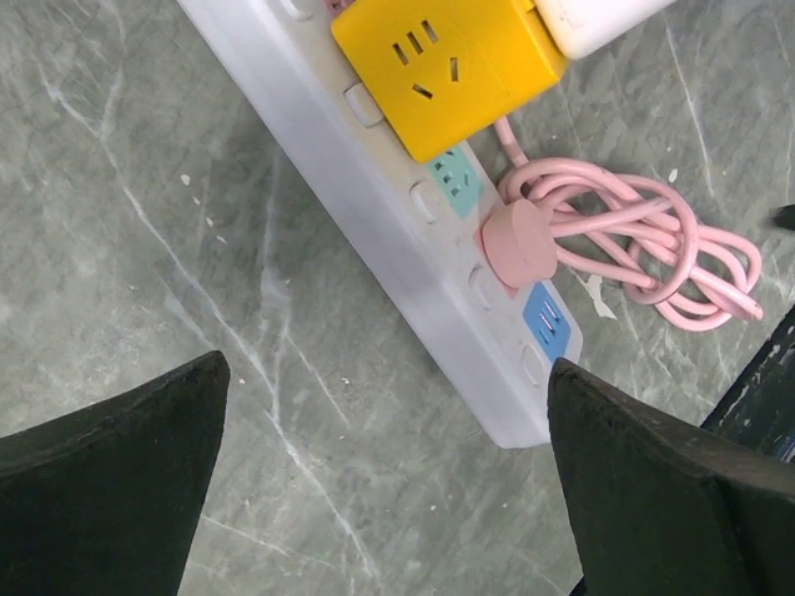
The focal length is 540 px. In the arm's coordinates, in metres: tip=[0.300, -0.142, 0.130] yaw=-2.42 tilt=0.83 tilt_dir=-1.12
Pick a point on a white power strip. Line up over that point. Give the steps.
White power strip: pixel (497, 333)
Spot straight below the gripper: (328, 315)
Error right in the picture ~ 0.057 m
Error up in the picture ~ -0.001 m
Picture right, in the arm's axes = (cos(yaw), sin(yaw)) = (cos(-2.42), sin(-2.42)) = (-0.751, -0.661)
Picture up, in the arm's axes = (-sin(yaw), cos(yaw)) = (0.661, -0.751)
Move = error right * picture right + error up * picture up = 0.057 * (-0.751, -0.661) + (-0.001) * (0.661, -0.751) = (-0.043, -0.037) m
Goal = tip + move = (0.300, -0.142) + (-0.043, -0.037) = (0.257, -0.179) m
Length of the move = sqrt((-0.043)**2 + (-0.037)**2) = 0.057 m
Lined up before moving (within 0.02 m)? 0.057 >= 0.02, so no
